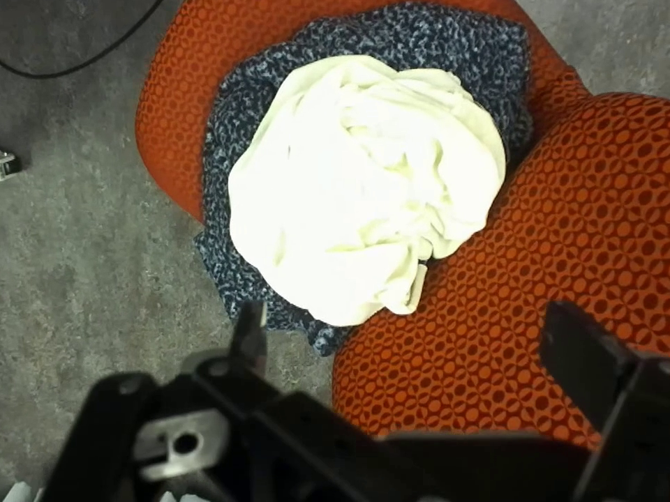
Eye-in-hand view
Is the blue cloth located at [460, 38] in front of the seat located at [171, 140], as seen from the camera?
Yes
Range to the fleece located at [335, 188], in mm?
Around 537mm
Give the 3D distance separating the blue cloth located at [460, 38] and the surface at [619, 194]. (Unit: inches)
Around 10.0in
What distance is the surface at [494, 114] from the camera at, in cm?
Around 60.9cm
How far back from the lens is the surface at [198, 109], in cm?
Around 70.0cm
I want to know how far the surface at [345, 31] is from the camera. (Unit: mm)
Around 586mm
